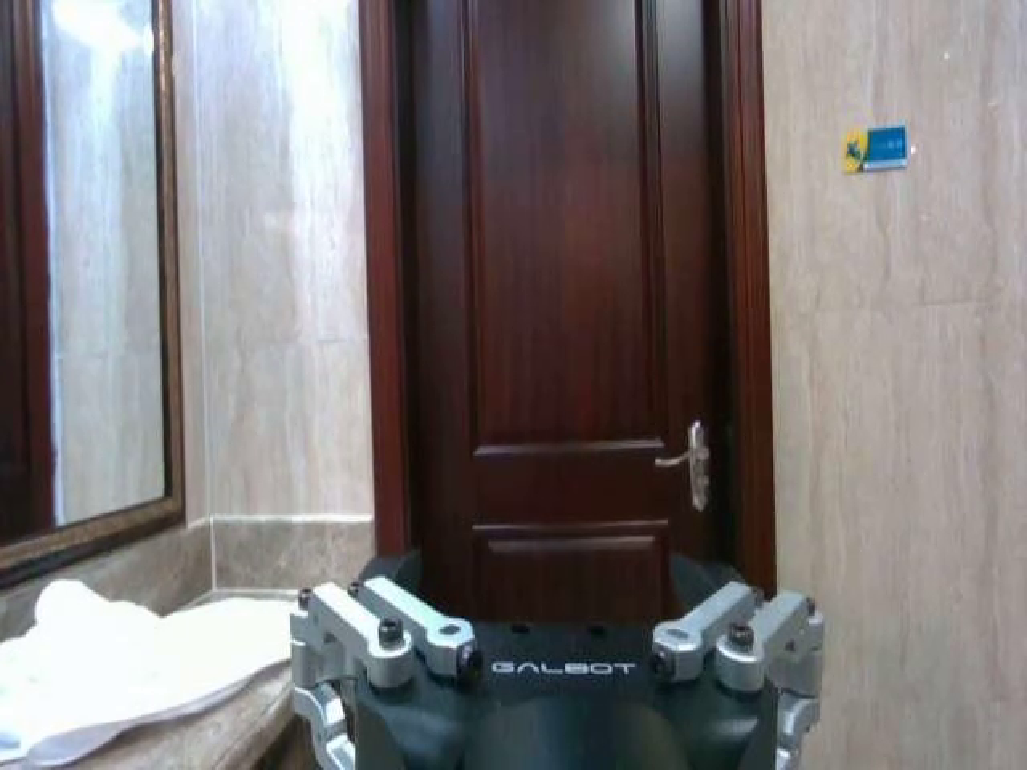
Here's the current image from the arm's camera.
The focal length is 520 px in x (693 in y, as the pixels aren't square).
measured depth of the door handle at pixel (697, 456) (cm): 116
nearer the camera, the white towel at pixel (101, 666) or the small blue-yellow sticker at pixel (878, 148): white towel
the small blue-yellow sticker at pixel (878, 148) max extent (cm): 12
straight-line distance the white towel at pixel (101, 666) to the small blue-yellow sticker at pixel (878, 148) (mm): 1481
